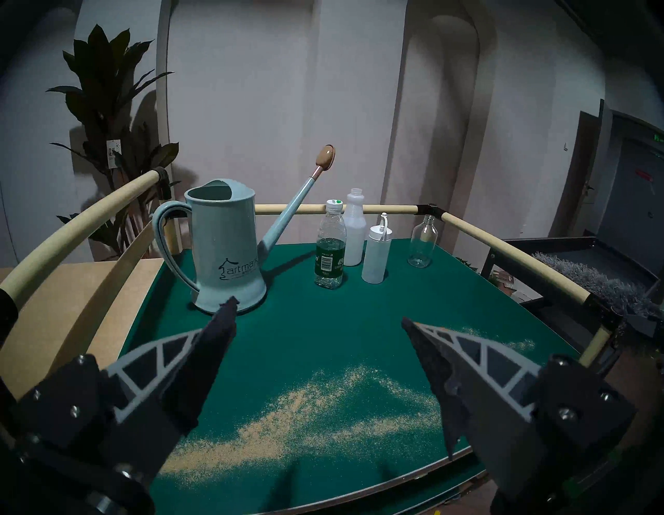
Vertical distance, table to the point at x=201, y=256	4 in
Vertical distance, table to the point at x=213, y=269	4 in
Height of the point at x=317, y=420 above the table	0 in
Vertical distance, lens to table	12 in
